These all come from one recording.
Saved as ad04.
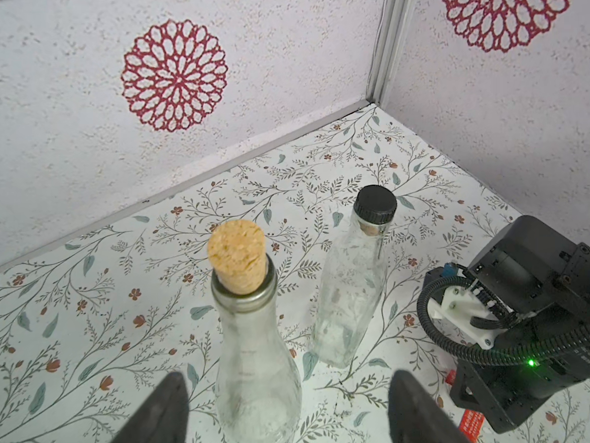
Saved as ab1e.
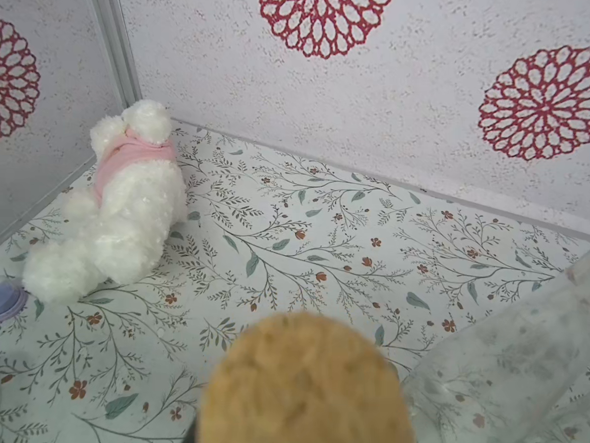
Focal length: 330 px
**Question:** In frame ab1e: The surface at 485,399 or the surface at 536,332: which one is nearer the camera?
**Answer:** The surface at 536,332

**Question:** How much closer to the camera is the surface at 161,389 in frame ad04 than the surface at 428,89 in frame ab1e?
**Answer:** 43.7 cm

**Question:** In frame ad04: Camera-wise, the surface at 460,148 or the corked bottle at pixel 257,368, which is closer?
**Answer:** The corked bottle at pixel 257,368

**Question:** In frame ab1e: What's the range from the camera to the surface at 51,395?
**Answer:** 35.9 cm

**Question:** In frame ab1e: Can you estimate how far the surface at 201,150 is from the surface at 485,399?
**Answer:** 54.5 cm

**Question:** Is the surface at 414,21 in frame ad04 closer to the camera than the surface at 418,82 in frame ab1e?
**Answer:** No

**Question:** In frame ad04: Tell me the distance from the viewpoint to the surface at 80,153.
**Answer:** 48.7 cm

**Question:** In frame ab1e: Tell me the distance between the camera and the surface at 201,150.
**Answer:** 61.6 cm

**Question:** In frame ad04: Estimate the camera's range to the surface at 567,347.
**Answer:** 24.3 cm

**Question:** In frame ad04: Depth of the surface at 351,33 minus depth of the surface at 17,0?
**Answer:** 31.2 cm

